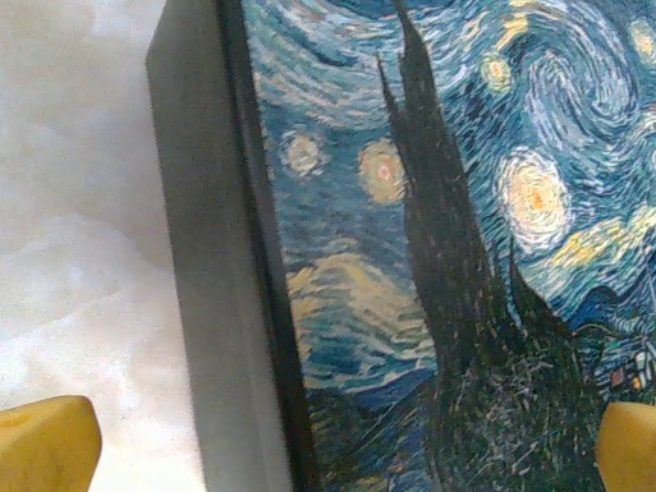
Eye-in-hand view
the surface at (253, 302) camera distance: 106 mm
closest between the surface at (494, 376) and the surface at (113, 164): the surface at (494, 376)
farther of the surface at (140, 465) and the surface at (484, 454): the surface at (140, 465)
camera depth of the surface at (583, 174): 159 mm
